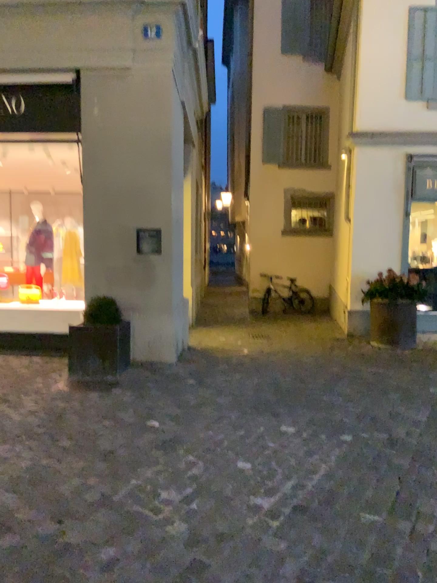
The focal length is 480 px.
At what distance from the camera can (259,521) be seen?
7.25ft

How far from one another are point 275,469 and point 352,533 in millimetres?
674

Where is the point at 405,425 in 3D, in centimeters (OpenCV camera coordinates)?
(139, 104, 359)

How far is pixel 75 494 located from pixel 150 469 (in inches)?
17.3

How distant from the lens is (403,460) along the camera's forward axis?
2.97m

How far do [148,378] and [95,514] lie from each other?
251 centimetres

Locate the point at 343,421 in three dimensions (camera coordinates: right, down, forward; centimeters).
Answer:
(96, 103, 367)

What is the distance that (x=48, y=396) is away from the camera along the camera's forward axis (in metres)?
4.08

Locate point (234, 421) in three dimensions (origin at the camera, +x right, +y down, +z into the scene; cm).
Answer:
(13, 101, 360)

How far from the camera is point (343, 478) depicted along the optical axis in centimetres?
268

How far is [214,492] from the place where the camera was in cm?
247

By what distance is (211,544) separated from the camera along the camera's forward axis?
6.70 ft

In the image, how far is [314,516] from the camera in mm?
2264

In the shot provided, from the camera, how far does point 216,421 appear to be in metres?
3.59

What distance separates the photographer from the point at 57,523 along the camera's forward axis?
2.20 m

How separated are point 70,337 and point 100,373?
53 cm
